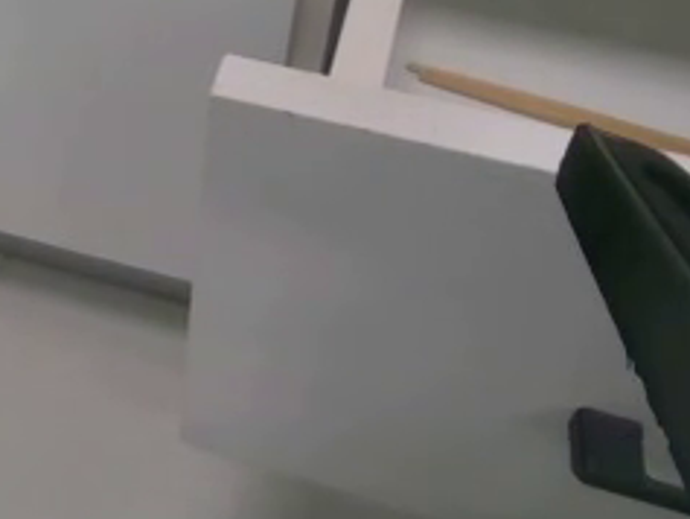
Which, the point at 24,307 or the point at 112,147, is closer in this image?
the point at 112,147

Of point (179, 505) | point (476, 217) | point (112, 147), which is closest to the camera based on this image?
point (476, 217)

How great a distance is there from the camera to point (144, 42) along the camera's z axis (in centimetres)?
54.5

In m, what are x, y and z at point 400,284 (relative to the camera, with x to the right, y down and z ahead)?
(0.015, 0.007, 0.303)

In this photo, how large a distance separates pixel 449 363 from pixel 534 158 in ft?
0.302

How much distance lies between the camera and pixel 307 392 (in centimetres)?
35.8

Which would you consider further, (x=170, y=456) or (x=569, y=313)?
(x=170, y=456)

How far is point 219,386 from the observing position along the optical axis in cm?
36.6

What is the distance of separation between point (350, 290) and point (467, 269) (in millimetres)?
38

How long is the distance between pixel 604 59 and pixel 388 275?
1.019 ft

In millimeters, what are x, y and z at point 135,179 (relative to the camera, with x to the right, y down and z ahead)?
(-145, -55, 640)

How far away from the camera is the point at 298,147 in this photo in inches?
10.47

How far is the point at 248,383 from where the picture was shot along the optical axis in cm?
36.0

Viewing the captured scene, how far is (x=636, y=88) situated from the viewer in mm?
549

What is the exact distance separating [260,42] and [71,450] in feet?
1.226

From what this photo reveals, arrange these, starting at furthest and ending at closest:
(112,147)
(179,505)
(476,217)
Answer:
(179,505), (112,147), (476,217)

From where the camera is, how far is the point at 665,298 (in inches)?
4.52

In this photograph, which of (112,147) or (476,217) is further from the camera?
(112,147)

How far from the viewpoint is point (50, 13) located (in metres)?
0.537

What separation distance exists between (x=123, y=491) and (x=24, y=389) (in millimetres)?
119

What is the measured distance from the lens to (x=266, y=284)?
31.4cm

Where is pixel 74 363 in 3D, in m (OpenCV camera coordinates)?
(-0.226, 0.086, 0.771)

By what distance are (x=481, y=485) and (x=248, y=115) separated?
0.192m
